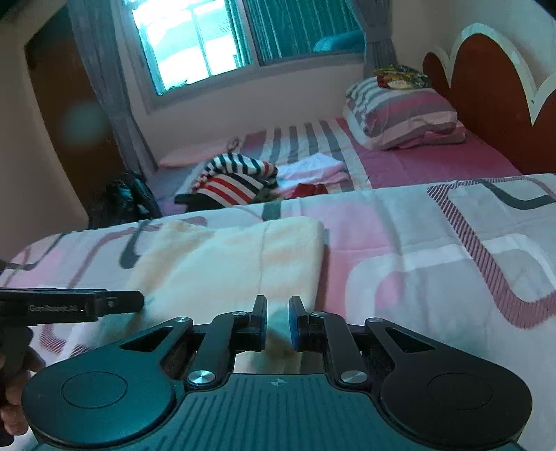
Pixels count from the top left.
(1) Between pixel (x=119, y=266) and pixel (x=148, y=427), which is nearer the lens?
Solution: pixel (x=148, y=427)
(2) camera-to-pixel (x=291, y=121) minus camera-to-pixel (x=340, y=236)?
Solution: ~1379 millimeters
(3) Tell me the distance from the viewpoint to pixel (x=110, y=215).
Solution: ~786 millimeters
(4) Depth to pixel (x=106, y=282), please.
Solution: ~301 millimeters
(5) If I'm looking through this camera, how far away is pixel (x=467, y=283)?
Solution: ~190 millimeters
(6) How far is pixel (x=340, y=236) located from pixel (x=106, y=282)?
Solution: ~313 millimeters
